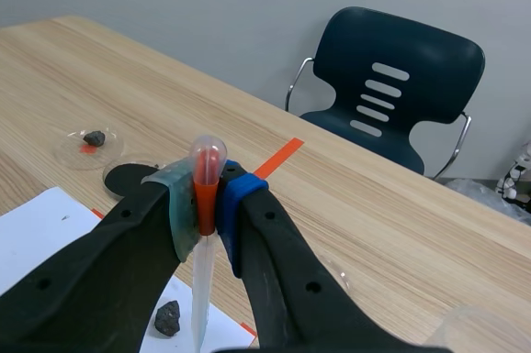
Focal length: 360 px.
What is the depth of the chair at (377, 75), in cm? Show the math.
Real span ≈ 45.2 cm
Opposite edges: (318, 47), (459, 114)
Span in the image = √((459 - 318)² + (114 - 47)²) = 156 px
Distance = focal length · real span / span in the image = 360 · 45.2 / 156 = 104.3 cm
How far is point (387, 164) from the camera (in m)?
0.582
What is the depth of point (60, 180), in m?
0.452
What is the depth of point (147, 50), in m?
0.772
